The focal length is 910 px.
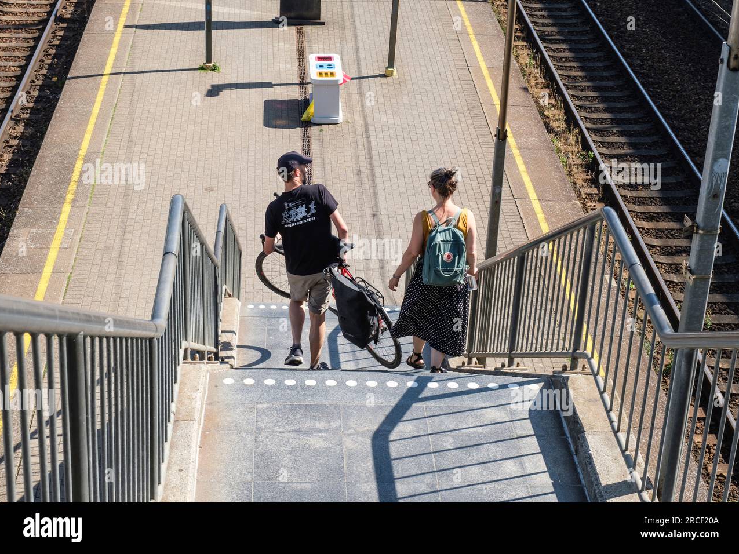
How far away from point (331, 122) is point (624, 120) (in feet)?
15.9

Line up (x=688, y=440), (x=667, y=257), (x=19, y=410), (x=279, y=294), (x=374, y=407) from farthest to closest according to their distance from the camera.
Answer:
(x=667, y=257) > (x=279, y=294) > (x=374, y=407) > (x=688, y=440) > (x=19, y=410)

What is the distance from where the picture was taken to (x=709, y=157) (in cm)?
487

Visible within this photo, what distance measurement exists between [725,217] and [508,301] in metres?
6.15

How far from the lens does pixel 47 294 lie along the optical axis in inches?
396

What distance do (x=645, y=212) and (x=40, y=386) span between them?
1172 centimetres

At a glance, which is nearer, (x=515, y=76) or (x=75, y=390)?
(x=75, y=390)

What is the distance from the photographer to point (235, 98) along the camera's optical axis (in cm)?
1435

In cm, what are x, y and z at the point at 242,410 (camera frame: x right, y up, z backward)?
(-74, -78, -526)

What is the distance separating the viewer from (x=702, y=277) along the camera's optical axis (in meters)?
4.99

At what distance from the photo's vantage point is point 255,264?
381 inches

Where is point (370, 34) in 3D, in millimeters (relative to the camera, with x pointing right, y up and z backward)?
(21, 4396, -16406)

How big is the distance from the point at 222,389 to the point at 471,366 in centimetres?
354

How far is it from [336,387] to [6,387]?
11.5 feet

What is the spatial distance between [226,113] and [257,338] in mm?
6450

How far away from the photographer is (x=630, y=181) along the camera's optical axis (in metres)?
13.6

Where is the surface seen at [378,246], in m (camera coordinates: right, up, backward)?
(0.11, 0.39, -11.47)

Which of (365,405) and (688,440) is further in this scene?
(365,405)

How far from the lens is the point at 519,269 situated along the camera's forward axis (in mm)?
7108

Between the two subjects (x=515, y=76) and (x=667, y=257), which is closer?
(x=667, y=257)

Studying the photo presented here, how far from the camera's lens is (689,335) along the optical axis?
3.92m

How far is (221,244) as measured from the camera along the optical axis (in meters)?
7.64

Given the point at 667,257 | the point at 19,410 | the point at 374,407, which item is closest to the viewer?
the point at 19,410
